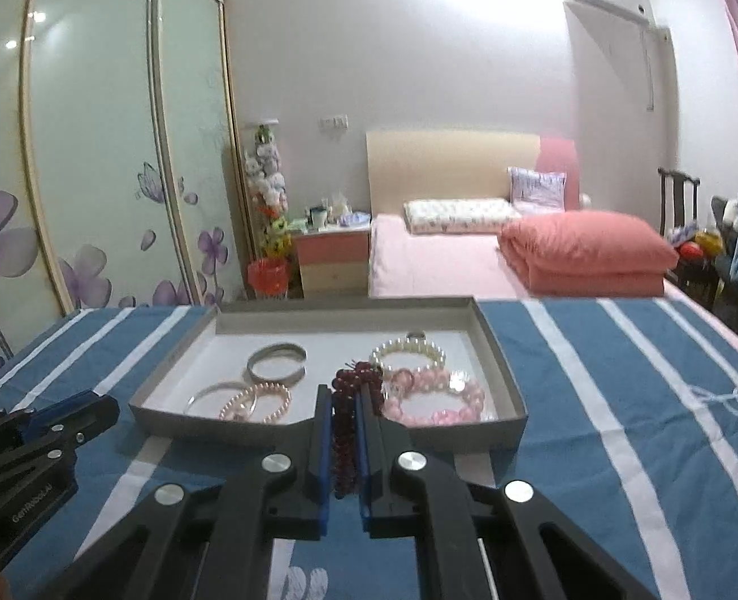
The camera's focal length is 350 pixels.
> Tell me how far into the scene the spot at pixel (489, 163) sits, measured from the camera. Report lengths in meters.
2.016
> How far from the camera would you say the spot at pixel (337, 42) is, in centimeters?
179.0
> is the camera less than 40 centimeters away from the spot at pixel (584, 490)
Yes
